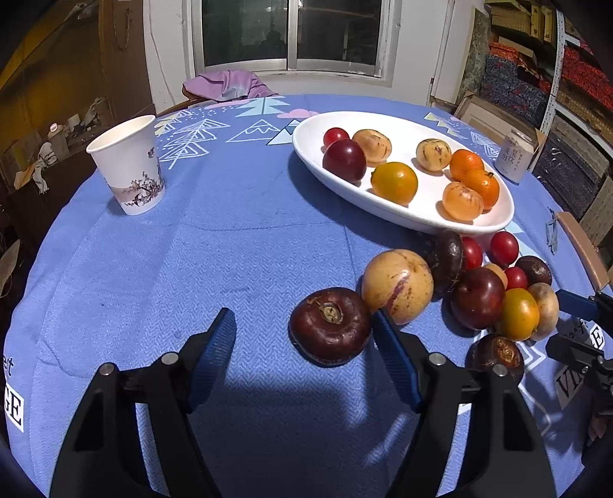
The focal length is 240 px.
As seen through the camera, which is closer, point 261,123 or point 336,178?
point 336,178

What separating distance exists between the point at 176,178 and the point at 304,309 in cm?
21.3

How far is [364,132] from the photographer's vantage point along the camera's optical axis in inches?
8.67

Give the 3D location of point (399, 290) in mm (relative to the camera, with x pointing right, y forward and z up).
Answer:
(49, 110, -19)

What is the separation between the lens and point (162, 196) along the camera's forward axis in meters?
0.204

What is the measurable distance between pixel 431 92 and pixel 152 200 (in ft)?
5.329

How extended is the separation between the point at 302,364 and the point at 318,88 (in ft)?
4.499

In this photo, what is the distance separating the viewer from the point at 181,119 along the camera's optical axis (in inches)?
14.77

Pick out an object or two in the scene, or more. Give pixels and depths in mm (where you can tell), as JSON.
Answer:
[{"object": "white oval plate", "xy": [494, 222]}, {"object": "striped yellow melon", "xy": [398, 285], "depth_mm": 111}, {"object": "drink can", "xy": [513, 155]}, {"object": "dark brown water chestnut", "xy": [330, 325]}, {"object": "paper cup", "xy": [130, 164], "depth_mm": 152}]

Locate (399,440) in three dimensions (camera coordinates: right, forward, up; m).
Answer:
(0.049, 0.084, -0.096)

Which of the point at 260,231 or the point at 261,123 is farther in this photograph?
the point at 261,123

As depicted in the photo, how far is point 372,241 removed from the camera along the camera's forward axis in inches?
6.76

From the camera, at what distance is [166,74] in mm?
833

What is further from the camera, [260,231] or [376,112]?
[376,112]

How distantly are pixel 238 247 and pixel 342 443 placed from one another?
14.0cm

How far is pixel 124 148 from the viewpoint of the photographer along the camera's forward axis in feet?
0.450

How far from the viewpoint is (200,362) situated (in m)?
0.074

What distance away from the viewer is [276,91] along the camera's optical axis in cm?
107.6
